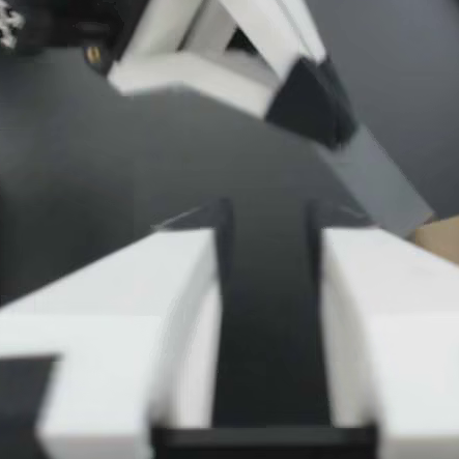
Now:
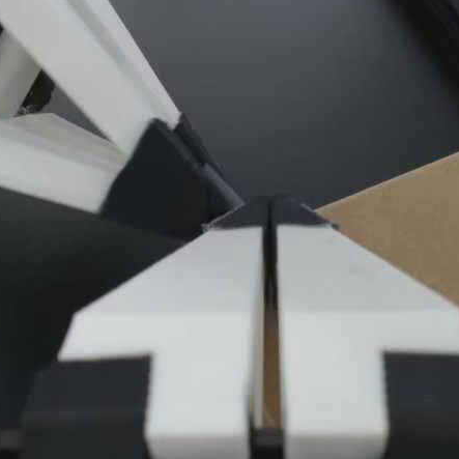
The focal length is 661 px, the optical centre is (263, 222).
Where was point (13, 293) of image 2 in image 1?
[258, 274]
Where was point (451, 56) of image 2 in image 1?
out of view
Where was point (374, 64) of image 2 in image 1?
out of view
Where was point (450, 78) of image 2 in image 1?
out of view
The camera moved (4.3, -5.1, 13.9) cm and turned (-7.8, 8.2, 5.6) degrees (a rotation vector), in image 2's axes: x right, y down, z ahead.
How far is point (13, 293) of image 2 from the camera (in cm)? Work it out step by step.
Match in image 1: (258, 274)
Lens distortion: small
Without the rotation = (258, 274) rotated by (7.8, -8.2, -5.6) degrees = (163, 189)
Shift in x = 163 - 13 = 150 px
Pixels from centre = 163 - 263 = -100 px
Depth = (focal length * move right - pixels from centre * move ahead) / shift = (661 * 4.3 - (-100) * 13.9) / 150 = (2842.3 - (-1390)) / 150 = 4232.3 / 150 = 28.2 cm
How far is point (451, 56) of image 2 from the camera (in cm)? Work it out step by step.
Match in image 1: out of view, so can't triangulate
Depth by eye ≈ 31.5 cm
